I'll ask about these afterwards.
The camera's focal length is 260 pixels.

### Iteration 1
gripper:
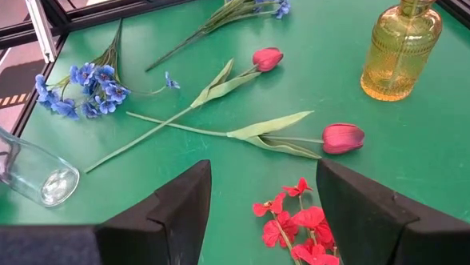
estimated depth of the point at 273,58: 39 cm.

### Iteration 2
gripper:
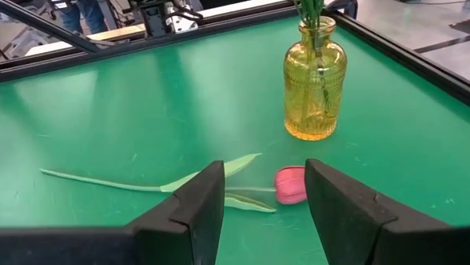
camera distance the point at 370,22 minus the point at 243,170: 221 cm.
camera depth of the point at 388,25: 240 cm.

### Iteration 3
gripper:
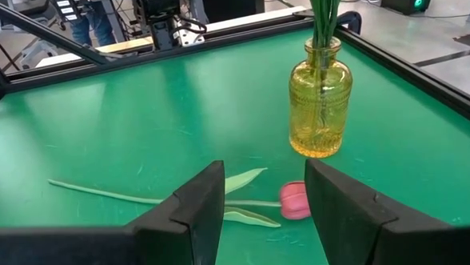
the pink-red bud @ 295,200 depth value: 24 cm.
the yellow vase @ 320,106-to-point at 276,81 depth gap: 22 cm.
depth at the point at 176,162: 33 cm.
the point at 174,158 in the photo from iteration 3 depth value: 33 cm.
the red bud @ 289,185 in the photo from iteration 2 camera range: 23 cm.
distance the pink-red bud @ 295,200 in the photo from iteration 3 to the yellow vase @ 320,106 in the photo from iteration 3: 9 cm.
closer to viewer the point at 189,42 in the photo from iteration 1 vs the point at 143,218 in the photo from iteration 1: The point at 143,218 in the photo from iteration 1.
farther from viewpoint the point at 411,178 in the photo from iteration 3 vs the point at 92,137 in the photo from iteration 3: The point at 92,137 in the photo from iteration 3.
